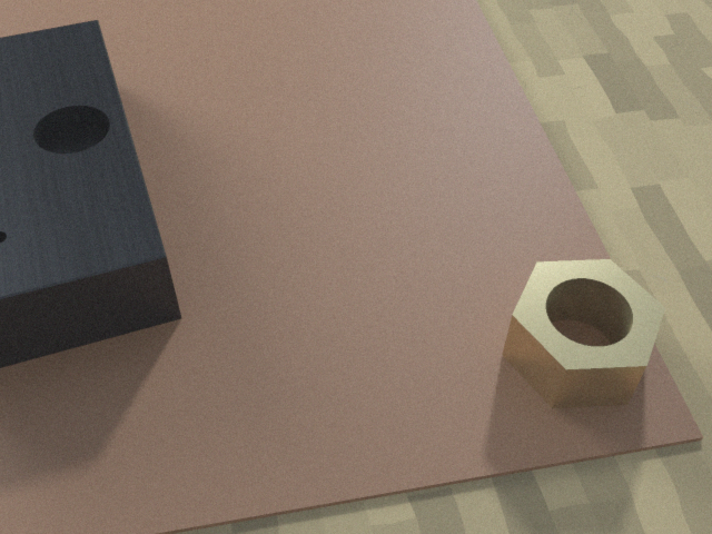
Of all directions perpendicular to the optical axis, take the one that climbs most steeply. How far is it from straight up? 49°
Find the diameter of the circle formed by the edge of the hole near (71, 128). 1 in
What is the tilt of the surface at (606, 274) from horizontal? 0°
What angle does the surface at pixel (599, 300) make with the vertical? 0°
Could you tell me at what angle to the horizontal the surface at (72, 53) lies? 0°
